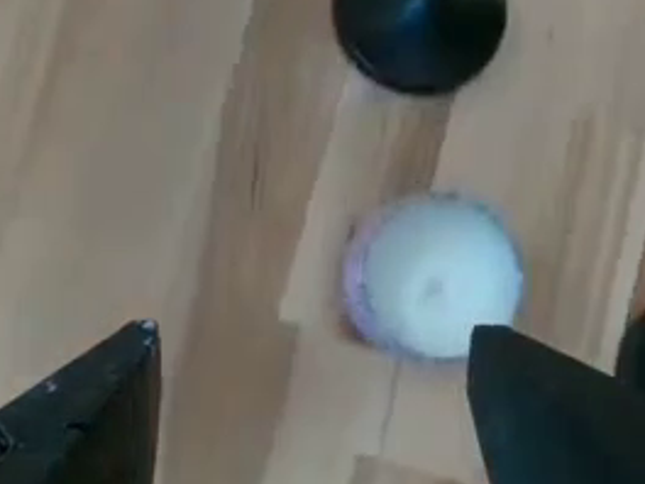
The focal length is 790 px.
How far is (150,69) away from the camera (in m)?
0.31

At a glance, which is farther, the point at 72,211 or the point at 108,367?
the point at 72,211

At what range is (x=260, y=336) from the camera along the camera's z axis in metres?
0.31

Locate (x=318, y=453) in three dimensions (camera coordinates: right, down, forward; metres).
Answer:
(-0.002, 0.080, 0.304)

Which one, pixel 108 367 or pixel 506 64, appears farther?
pixel 506 64

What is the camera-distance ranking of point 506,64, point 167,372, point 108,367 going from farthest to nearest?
point 506,64 → point 167,372 → point 108,367

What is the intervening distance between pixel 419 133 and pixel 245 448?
14.1 cm

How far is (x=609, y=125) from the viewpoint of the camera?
0.33m

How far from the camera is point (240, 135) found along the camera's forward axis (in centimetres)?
31.3

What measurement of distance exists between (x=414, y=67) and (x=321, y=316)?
0.10m

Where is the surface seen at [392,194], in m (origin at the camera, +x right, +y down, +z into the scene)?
(0.026, -0.019, 0.318)

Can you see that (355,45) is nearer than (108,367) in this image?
No

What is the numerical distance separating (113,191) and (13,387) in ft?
0.28

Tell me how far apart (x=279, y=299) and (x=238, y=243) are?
2.7 centimetres

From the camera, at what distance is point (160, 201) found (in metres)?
0.31

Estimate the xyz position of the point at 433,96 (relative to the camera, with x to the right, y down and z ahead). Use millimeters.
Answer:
(43, -58, 323)

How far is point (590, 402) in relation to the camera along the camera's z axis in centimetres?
8.4

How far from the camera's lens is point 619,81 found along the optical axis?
33.4 cm

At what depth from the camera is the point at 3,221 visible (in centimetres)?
29.7

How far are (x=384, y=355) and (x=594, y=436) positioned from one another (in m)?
0.23

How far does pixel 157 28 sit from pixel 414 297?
0.482ft

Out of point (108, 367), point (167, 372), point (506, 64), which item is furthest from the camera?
point (506, 64)

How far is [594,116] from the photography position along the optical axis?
1.088 ft
